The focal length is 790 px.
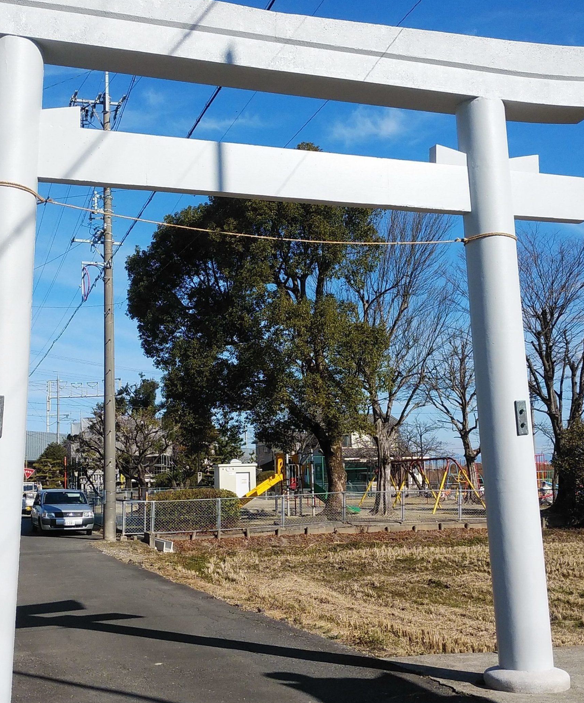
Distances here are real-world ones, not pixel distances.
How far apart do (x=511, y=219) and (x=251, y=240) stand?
19.3 meters

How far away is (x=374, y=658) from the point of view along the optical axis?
7097mm

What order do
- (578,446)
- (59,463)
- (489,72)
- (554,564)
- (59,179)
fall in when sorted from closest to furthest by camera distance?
(59,179) → (489,72) → (554,564) → (578,446) → (59,463)

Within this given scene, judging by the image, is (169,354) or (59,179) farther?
(169,354)

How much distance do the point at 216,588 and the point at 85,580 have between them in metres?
2.43

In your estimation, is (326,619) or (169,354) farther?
(169,354)

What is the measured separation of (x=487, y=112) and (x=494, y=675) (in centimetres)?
452

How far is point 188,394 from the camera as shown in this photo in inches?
1032

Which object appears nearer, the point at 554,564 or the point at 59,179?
the point at 59,179

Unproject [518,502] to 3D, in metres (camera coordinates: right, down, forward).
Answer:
(1.78, 1.18, 6.27)

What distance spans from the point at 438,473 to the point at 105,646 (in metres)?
42.6

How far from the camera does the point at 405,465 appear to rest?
117 ft

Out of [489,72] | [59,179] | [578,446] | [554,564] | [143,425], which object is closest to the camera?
[59,179]

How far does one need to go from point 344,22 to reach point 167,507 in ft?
58.8

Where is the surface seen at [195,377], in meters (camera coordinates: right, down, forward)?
(-3.11, 0.85, 25.63)

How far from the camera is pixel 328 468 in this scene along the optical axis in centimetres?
2769

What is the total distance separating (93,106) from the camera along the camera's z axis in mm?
24147

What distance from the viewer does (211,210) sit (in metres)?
26.7

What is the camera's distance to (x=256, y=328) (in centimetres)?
2517

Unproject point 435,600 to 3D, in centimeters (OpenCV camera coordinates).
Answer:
(223, 388, 1249)

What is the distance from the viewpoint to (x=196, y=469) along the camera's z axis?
41.4 metres

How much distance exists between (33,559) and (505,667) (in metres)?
13.5

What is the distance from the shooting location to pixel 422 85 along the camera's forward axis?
654 centimetres
